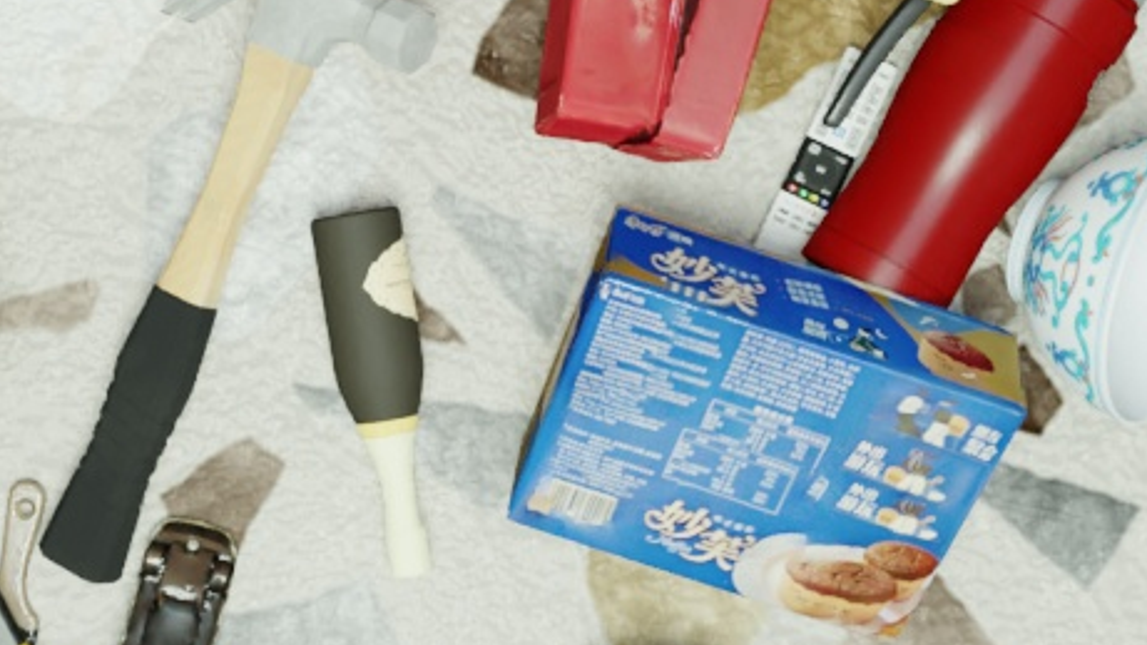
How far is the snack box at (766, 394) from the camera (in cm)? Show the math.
Opposite edges: (556, 358), (978, 499)
Real size parallel to the image plane ≈ 21.3 cm
Apparent size = √((978 − 556)² + (499 − 358)²) = 445 px
Focal length ≈ 2280 px
Depth = focal length × real size / apparent size = 2280 × 21.3 / 445 = 109.1 cm
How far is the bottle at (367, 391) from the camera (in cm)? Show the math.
Opposite edges: (355, 210), (414, 579)
Real size parallel to the image plane ≈ 18.6 cm
Apparent size = √((414 − 355)² + (579 − 210)²) = 374 px
Depth = focal length × real size / apparent size = 2280 × 18.6 / 374 = 113.4 cm
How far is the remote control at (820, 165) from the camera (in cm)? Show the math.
Opposite edges: (899, 46), (779, 257)
Real size parallel to the image plane ≈ 12.2 cm
Apparent size = √((899 − 779)² + (257 − 46)²) = 243 px
Depth = focal length × real size / apparent size = 2280 × 12.2 / 243 = 114.5 cm
